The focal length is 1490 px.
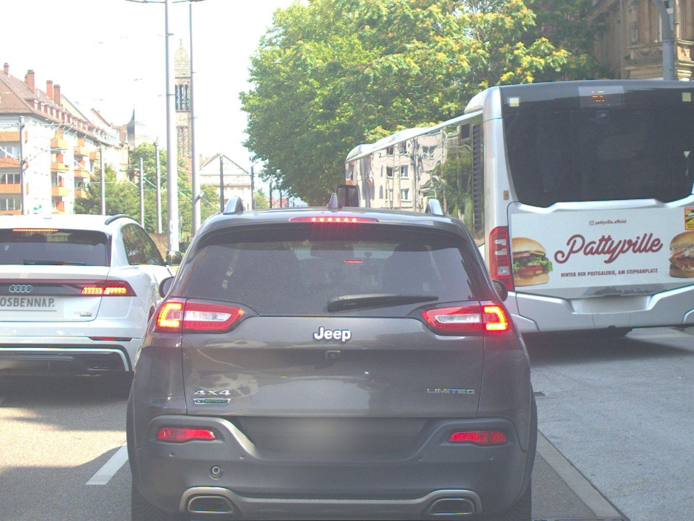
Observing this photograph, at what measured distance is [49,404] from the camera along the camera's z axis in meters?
12.9

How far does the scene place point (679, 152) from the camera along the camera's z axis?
1564 centimetres

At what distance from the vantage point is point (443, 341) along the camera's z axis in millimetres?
6105

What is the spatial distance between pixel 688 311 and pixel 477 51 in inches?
1870

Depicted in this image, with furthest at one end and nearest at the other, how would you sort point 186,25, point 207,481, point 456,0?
point 456,0 > point 186,25 > point 207,481

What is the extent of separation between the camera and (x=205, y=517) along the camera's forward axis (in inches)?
247

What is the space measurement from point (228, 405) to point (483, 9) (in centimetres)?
5999

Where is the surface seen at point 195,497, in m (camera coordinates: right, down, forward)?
(-0.62, 0.96, 6.09)

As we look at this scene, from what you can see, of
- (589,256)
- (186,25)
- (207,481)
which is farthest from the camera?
(186,25)

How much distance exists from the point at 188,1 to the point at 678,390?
33.6 m

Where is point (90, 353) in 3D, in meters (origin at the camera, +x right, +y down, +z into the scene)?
(-2.16, 0.78, 12.47)

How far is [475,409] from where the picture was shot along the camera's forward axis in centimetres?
613

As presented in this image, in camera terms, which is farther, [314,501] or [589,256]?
[589,256]

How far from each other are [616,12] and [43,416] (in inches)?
2409

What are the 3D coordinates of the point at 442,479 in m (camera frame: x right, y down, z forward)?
(0.39, 0.89, 6.09)

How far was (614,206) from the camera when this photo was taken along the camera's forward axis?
51.1ft

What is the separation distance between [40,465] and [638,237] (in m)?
7.91

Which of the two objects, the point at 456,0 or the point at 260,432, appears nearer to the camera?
the point at 260,432

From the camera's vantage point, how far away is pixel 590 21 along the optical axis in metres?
68.9

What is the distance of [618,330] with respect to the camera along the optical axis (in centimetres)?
1563

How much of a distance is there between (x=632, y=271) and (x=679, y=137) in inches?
60.1

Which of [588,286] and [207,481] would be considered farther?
[588,286]

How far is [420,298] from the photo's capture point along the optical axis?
6259 mm
